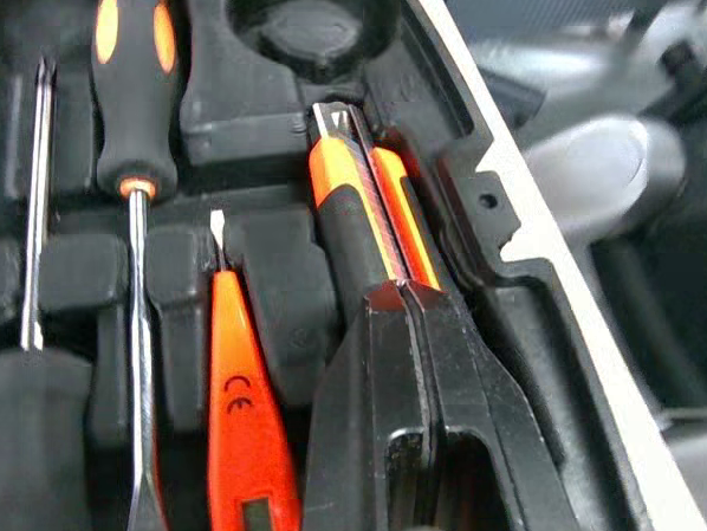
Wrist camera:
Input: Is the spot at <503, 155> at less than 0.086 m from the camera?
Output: nope
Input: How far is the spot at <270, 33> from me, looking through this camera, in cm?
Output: Close to 15.8 cm.
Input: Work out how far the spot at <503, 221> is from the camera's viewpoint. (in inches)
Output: About 4.8 in from the camera.
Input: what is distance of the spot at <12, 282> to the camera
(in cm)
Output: 10.7 cm or so.
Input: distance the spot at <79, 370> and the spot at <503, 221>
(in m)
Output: It's about 0.106 m.
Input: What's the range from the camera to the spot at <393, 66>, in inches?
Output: Somewhere near 5.9 in.
